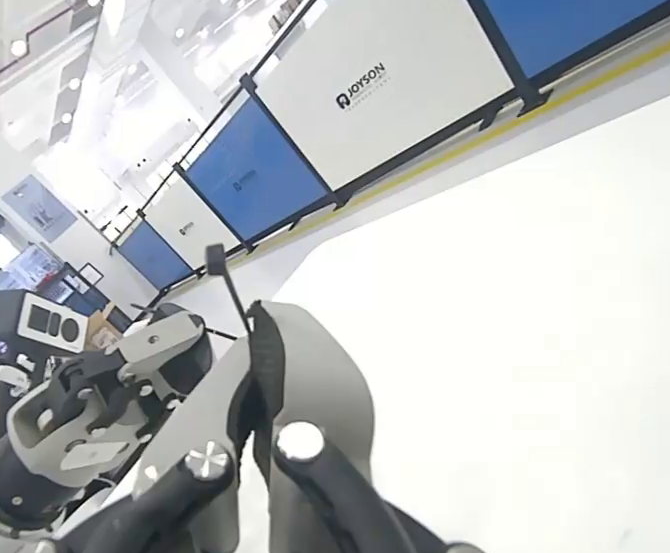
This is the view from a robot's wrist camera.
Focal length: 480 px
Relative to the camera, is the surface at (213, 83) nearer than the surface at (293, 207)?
No.
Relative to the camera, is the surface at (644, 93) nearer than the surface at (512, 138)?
Yes.
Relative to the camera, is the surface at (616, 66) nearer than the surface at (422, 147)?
Yes.
